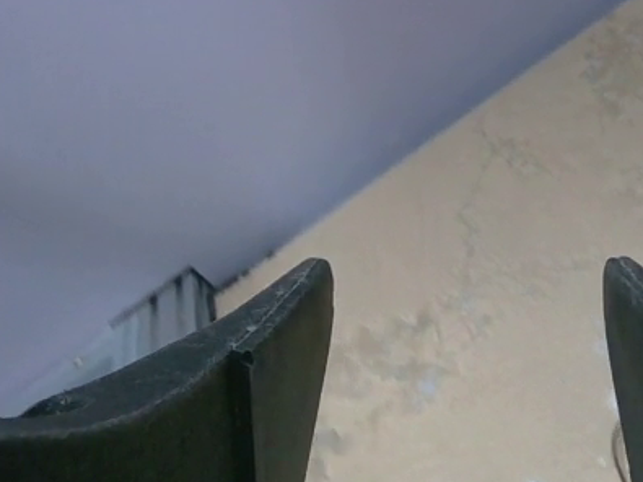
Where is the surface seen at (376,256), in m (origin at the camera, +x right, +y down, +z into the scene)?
(0.046, 0.012, 0.574)

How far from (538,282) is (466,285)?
5.6 cm

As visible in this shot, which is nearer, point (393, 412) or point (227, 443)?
point (227, 443)

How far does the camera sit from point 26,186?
2.136 feet

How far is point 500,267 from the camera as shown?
480 millimetres

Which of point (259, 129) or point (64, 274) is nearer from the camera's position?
point (259, 129)

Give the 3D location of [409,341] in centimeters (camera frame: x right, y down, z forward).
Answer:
(6.2, 6.9, 49.4)

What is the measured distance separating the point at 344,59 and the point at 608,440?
1.320 ft

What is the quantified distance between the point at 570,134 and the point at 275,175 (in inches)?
11.16

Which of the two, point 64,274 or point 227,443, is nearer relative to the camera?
point 227,443

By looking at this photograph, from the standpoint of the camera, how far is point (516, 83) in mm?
604

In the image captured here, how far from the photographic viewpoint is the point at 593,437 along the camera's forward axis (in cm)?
36.3

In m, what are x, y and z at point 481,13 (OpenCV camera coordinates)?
(0.145, -0.208, 0.623)

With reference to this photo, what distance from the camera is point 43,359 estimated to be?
76.0 cm

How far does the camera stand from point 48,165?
64.3 cm

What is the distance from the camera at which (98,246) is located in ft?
2.288

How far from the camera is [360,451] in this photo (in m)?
0.462

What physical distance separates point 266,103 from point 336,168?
0.094 metres

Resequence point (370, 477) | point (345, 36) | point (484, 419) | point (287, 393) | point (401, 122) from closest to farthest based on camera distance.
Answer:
1. point (287, 393)
2. point (484, 419)
3. point (370, 477)
4. point (345, 36)
5. point (401, 122)

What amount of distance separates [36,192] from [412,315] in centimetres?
34.8

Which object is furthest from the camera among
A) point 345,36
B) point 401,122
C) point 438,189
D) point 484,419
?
point 401,122

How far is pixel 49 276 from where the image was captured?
0.707 m

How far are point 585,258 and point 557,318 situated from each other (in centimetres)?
4.6
